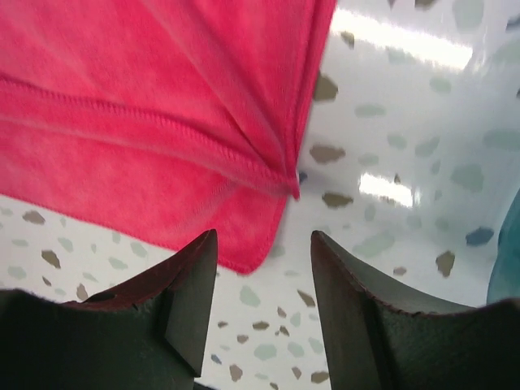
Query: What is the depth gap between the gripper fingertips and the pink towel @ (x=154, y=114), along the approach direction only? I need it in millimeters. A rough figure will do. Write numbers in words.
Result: eighty-five millimetres
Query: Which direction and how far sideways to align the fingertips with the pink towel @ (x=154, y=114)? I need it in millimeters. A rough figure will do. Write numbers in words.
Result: sixty-eight millimetres to the left
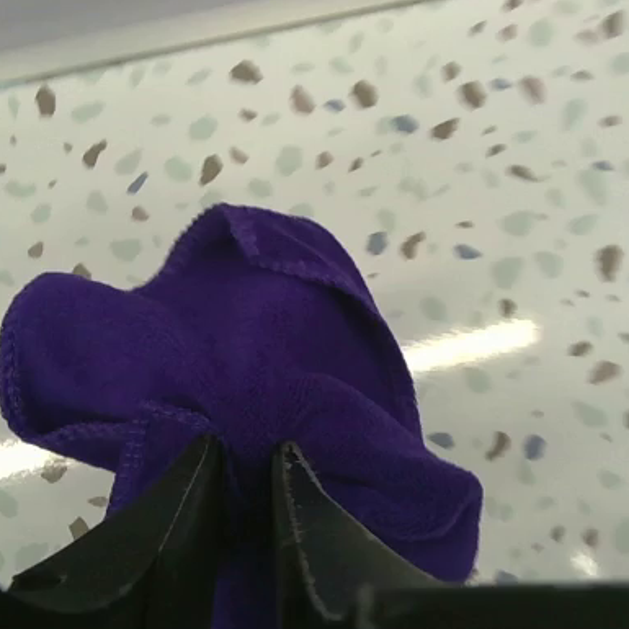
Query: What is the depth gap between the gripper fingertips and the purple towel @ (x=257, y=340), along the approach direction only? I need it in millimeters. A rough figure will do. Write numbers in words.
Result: twenty-eight millimetres
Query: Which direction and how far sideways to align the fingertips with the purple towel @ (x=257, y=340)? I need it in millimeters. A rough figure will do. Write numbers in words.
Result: three millimetres to the right
